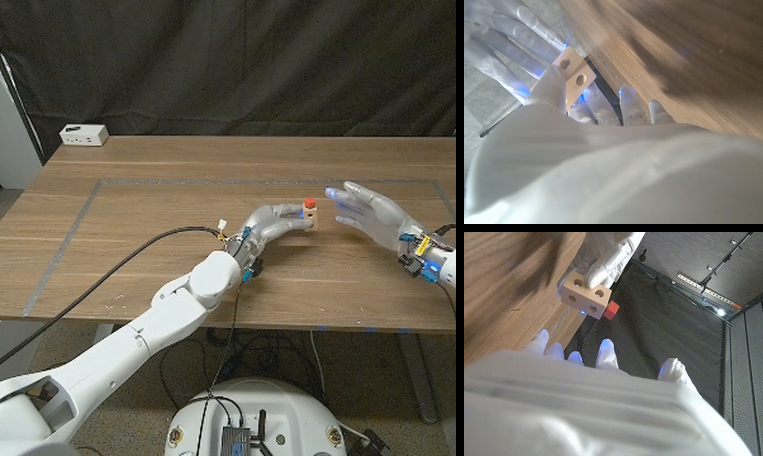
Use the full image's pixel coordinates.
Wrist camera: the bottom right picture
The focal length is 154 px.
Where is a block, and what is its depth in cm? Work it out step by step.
Position in the image: (585, 294)
Edge pixels: (563, 284), (606, 305)
Span in the image = sqrt((606 - 563)**2 + (305 - 284)**2) = 48 px
Real span ~ 6.3 cm
Distance = focal length * real span / span in the image = 154 * 6.3 / 48 = 20.2 cm
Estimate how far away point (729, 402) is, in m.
1.484
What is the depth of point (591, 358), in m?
0.737
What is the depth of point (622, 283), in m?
1.023
